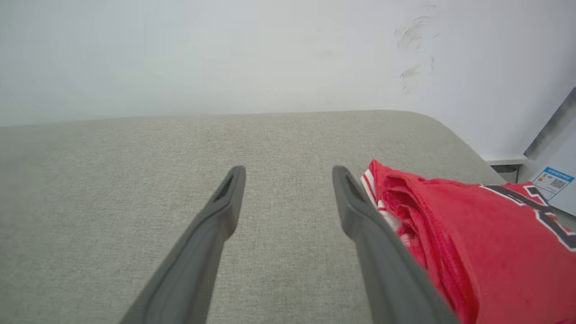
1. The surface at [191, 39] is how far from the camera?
49.0 centimeters.
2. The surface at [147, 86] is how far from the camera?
54.9 centimeters.
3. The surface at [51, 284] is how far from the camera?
17.6 centimeters.
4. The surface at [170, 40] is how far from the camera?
48.9 centimeters.
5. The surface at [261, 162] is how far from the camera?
29.8 centimeters.
